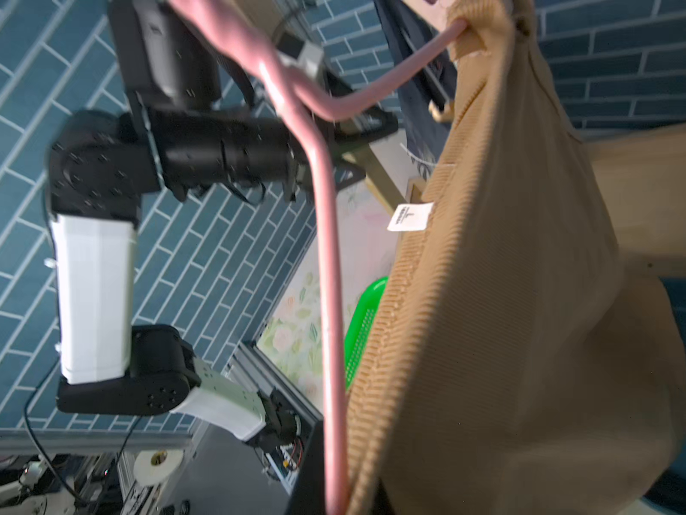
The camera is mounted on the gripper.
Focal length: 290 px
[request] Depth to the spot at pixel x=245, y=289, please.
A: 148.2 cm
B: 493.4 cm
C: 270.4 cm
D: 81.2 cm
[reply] D
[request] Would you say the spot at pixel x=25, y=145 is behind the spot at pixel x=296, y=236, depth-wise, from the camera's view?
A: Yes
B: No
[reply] B
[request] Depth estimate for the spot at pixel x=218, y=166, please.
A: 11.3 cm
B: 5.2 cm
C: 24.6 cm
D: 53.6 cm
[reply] C
